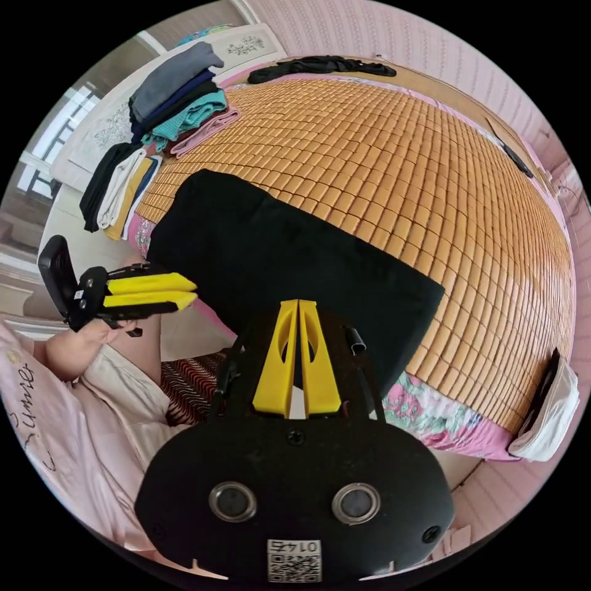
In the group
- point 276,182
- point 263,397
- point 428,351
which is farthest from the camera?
point 276,182

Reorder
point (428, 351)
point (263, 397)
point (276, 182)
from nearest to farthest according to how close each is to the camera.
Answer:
point (263, 397) → point (428, 351) → point (276, 182)

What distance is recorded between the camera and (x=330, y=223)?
243mm

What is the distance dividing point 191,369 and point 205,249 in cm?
40.2

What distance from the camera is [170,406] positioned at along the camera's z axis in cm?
30.2

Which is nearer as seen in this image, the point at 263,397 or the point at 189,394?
the point at 263,397

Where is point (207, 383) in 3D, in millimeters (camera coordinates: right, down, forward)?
(-254, 242, 444)

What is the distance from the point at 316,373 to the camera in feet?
0.231

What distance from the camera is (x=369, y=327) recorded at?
218 mm

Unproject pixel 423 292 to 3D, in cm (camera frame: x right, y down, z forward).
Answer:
(18.4, -1.2, 20.4)

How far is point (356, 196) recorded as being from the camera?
0.247 meters

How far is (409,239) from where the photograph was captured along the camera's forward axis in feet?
0.717

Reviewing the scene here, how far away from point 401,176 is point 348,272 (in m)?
0.228

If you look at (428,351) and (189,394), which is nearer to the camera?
(428,351)

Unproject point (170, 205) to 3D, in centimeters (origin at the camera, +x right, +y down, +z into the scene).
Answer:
(-32.6, -25.1, 34.8)

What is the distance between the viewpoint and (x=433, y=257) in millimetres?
207

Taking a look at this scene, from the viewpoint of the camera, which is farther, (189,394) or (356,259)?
(189,394)

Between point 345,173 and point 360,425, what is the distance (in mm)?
352

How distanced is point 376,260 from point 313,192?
156 mm

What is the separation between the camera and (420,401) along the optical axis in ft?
0.631

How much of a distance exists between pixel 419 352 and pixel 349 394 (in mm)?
209

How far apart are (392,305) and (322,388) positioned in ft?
0.641

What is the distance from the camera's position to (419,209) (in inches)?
8.61
